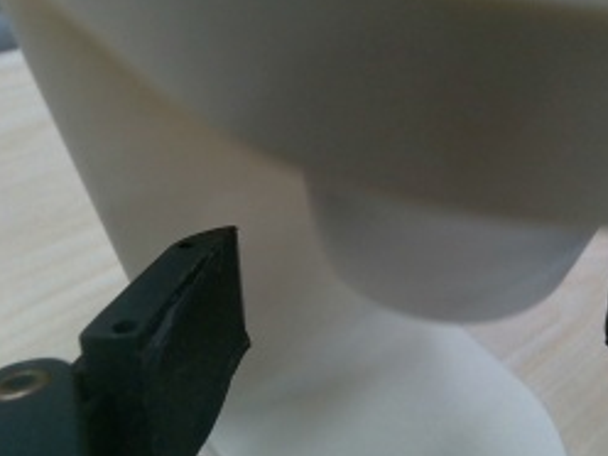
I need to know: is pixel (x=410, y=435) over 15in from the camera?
no
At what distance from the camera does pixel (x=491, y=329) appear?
22.5cm
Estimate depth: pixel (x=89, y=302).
25.4cm
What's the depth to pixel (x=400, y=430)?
19.2cm
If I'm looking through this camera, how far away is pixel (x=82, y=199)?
30.0cm
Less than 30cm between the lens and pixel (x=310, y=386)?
yes
